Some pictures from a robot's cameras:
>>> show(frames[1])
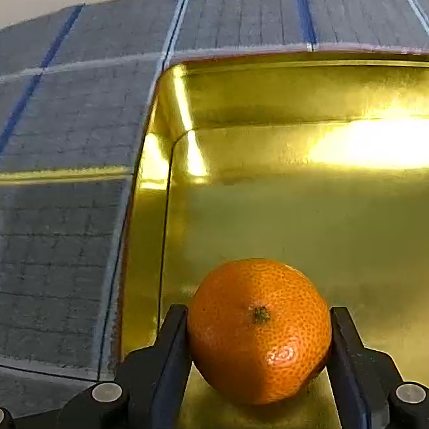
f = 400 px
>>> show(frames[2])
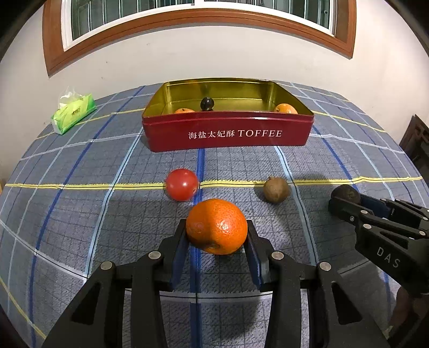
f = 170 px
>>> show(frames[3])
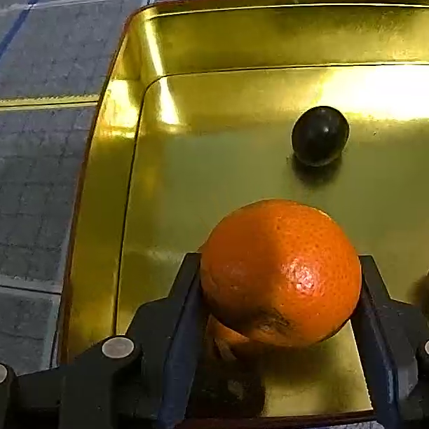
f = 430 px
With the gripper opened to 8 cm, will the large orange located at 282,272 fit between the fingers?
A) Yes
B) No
A)
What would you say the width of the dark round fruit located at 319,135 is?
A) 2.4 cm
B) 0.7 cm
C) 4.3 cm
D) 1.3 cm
A)
